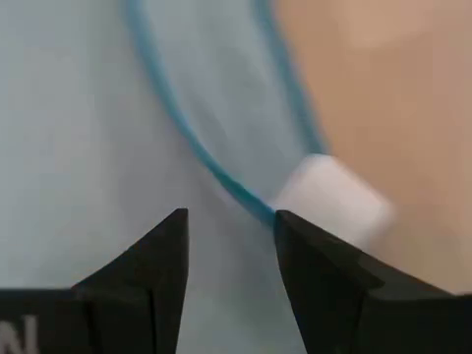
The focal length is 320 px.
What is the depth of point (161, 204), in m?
0.150
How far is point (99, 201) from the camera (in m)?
0.152
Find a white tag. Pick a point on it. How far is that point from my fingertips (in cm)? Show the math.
Where the fingertips would meet: pixel (229, 232), depth ≈ 10.9 cm
White tag: pixel (326, 195), depth ≈ 14.5 cm
Forward = object depth - fingertip depth = 14.5 - 10.9 = 3.6 cm
Right of the fingertips ≈ 4.8 cm
Down from the fingertips ≈ -1.1 cm
Straight-line distance = √(forward² + right² + down²) = √(3.6² + 4.8² + (-1.1)²) = 6.1 cm
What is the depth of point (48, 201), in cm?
15.4
